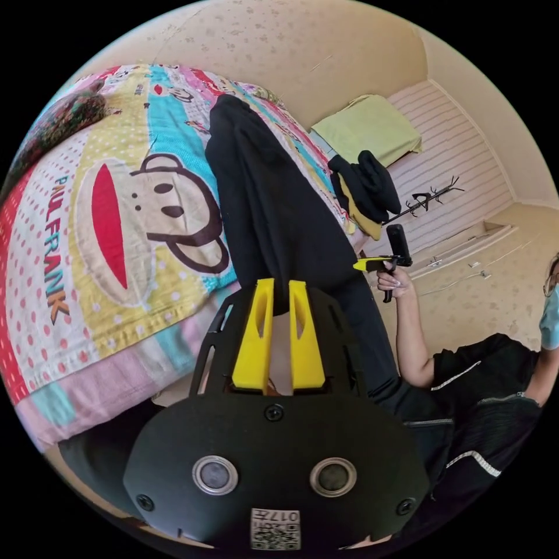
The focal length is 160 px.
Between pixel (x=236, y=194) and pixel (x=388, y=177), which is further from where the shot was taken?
Pixel (x=388, y=177), I'd say.
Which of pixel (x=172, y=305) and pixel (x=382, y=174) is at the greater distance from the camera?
Probably pixel (x=382, y=174).
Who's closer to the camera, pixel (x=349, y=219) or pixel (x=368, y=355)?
Pixel (x=368, y=355), it seems.
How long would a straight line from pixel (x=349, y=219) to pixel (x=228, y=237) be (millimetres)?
Around 569 millimetres, point to point.
